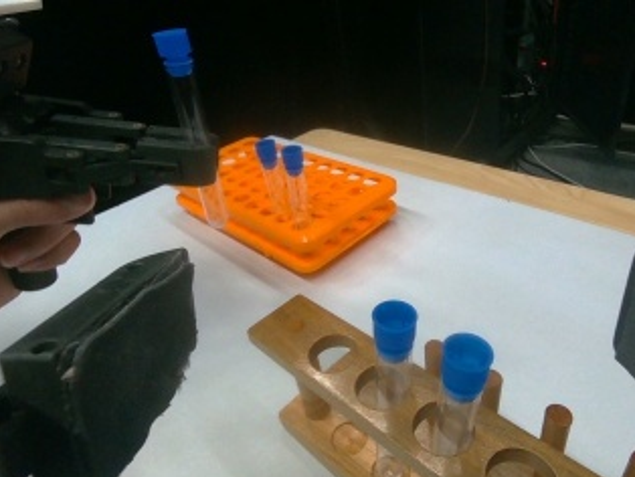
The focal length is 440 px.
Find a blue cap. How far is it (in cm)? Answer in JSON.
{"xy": [393, 314], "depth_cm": 16.0}
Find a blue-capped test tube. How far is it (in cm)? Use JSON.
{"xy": [170, 39], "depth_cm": 21.0}
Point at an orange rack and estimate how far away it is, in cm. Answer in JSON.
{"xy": [348, 191], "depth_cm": 40.7}
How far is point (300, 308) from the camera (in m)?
0.227
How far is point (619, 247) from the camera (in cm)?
36.5
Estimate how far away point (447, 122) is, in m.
1.611
